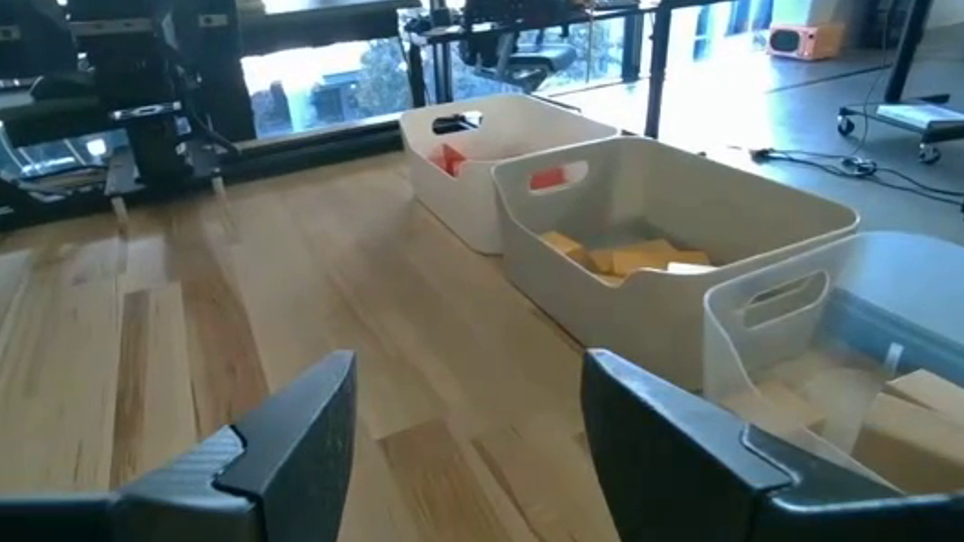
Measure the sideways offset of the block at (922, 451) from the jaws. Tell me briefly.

From here, 18.9 cm right.

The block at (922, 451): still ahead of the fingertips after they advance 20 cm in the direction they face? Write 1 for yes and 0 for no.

0

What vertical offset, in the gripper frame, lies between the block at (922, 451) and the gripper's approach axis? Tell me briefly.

9.2 cm down.

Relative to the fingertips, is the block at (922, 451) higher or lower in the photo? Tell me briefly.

In the photo, the block at (922, 451) appears lower than the fingertips.

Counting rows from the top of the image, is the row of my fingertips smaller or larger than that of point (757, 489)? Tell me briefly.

The row number is smaller for the fingertips.

